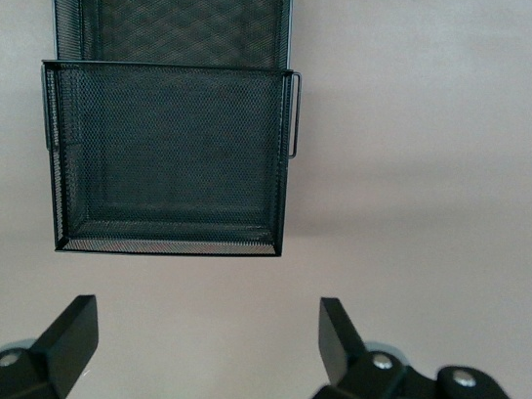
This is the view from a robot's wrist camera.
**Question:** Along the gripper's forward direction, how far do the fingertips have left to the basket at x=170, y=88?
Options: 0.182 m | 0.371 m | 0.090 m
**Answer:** 0.371 m

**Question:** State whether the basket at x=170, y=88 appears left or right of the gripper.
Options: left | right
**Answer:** left

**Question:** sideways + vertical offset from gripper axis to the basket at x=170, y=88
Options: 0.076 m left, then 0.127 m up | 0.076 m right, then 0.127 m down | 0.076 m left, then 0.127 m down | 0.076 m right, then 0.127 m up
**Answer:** 0.076 m left, then 0.127 m up

